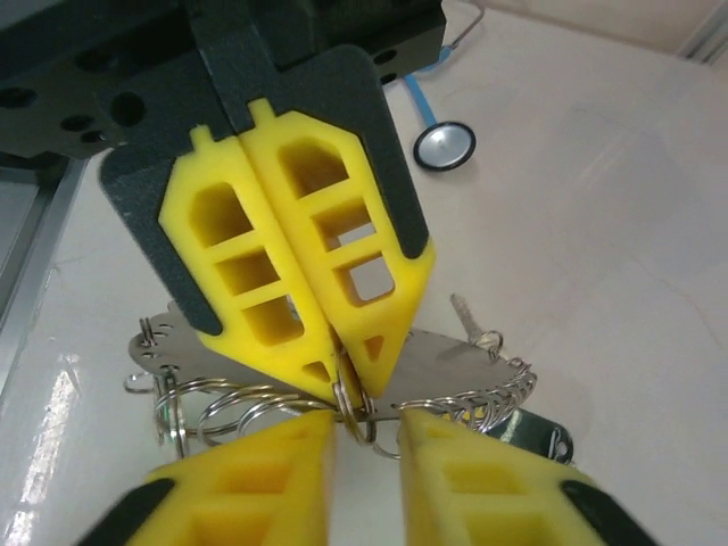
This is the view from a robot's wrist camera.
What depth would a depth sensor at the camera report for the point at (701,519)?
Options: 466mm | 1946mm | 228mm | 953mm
228mm
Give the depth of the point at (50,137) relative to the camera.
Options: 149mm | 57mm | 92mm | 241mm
92mm
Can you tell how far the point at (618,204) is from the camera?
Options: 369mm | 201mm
369mm
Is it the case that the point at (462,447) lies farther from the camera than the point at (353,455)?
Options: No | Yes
No
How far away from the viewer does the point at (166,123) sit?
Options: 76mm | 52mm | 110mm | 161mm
76mm
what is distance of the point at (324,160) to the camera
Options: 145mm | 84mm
84mm
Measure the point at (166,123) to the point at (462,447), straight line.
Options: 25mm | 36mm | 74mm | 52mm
74mm
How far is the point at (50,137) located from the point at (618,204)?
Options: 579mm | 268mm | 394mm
394mm
